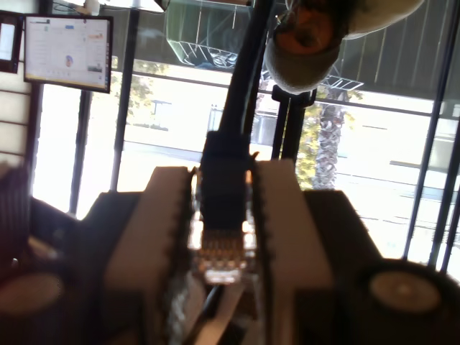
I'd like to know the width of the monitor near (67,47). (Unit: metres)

Looks like 0.311 m.

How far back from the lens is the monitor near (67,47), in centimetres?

I'd estimate 201.4 cm.

